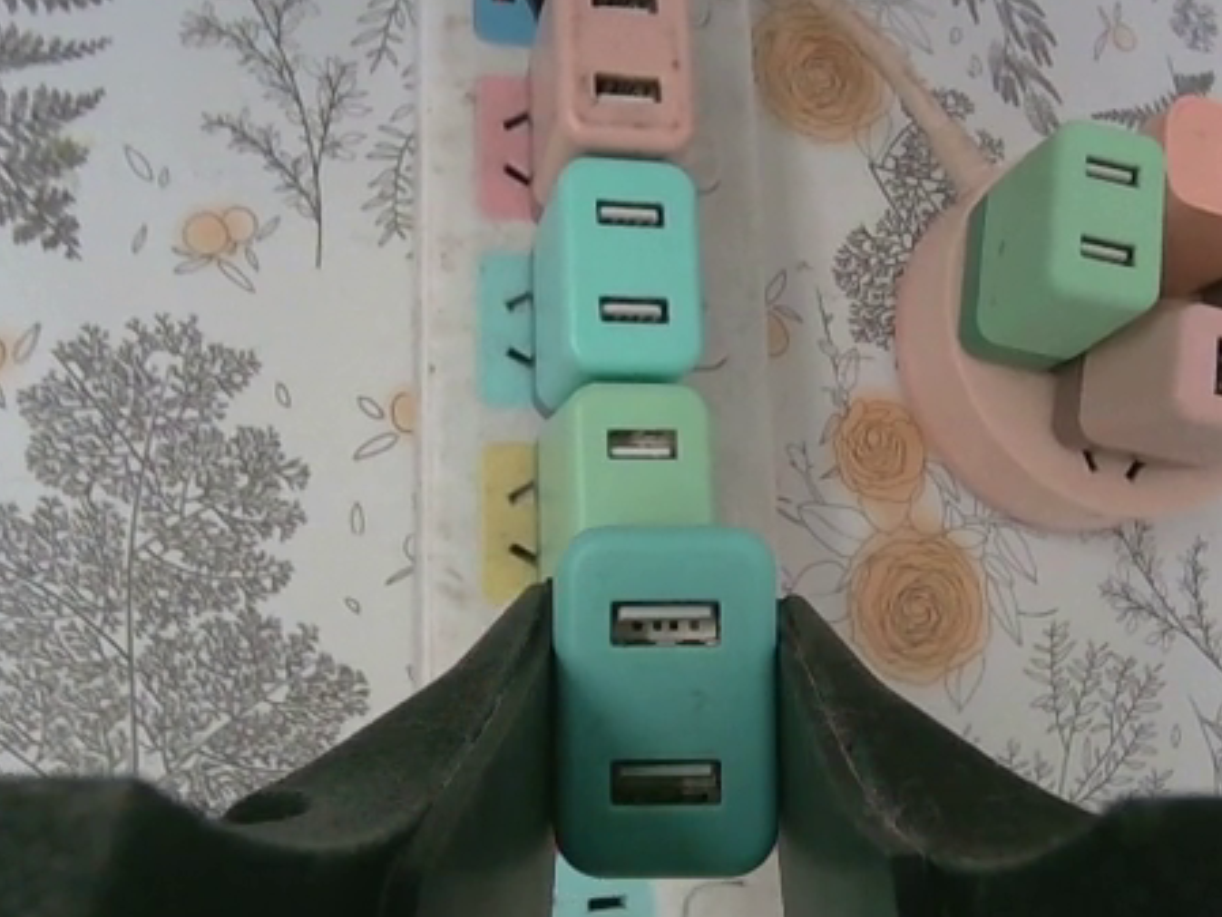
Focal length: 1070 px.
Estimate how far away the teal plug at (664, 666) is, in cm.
12.0
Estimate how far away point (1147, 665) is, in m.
0.29
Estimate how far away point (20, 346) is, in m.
0.23
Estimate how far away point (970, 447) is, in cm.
26.9
